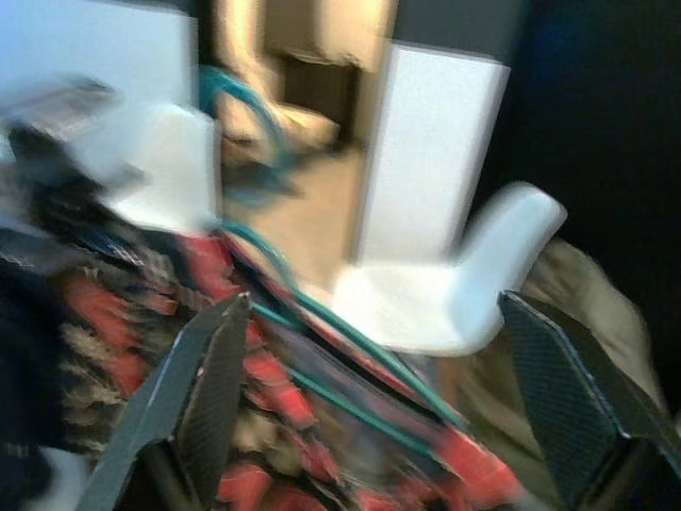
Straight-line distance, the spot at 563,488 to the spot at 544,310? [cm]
About 3.5cm apart.
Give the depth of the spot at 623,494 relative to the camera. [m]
0.070m, roughly.
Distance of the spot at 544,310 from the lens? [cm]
9.5cm, roughly.
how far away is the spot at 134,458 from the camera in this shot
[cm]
The spot at 134,458 sits about 6.4cm away.
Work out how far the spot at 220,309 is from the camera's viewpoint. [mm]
Its depth is about 100mm.
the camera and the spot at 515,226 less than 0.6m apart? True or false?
false
